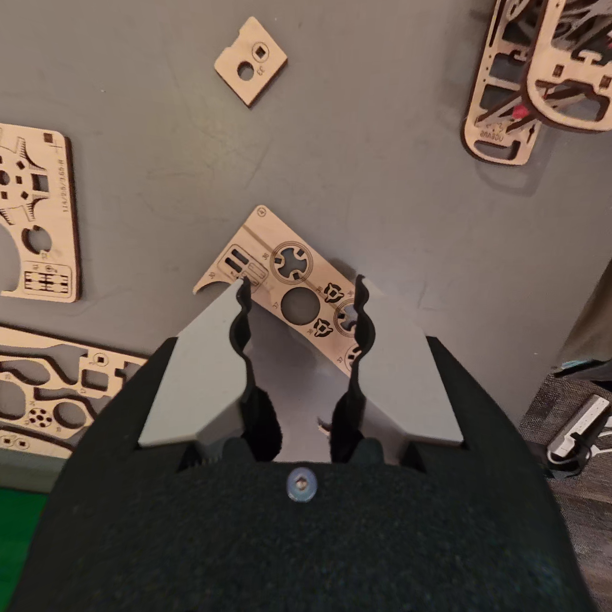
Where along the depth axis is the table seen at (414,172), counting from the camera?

14.5 centimetres

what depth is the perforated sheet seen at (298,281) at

15.6 centimetres

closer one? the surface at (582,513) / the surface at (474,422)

The surface at (474,422)

